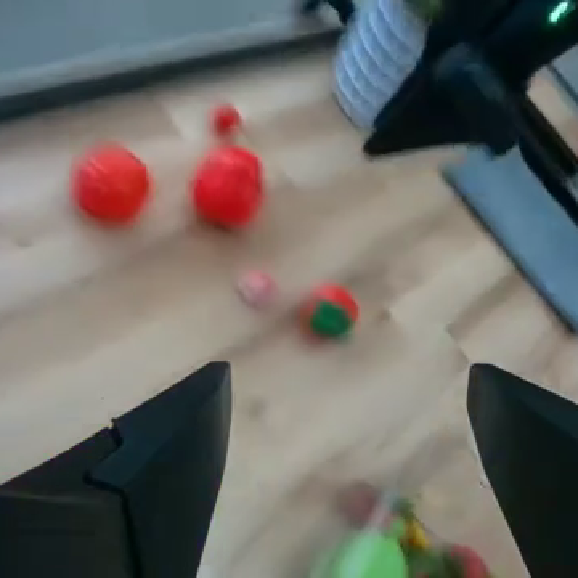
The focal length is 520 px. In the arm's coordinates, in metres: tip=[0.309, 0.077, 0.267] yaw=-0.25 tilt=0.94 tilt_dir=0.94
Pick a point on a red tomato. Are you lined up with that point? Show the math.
Red tomato: pixel (109, 174)
Going straight down, the gripper lands at: (126, 511)
Offset right in the image ~ -0.054 m
Offset up in the image ~ 0.210 m
Image right, in the arm's axes = (cos(yaw), sin(yaw)) = (cos(-0.25), sin(-0.25)) = (0.969, -0.247)
Image up, in the arm's axes = (-sin(yaw), cos(yaw)) = (0.247, 0.969)
Move = offset right * image right + offset up * image up = -0.054 * (0.969, -0.247) + 0.210 * (0.247, 0.969) = (0.000, 0.217) m
Target = tip + move = (0.309, 0.077) + (0.000, 0.217) = (0.309, 0.294) m
Distance to move = sqrt(0.000**2 + 0.217**2) = 0.217 m
Lined up (within 0.02 m)? 0.217 >= 0.02, so no
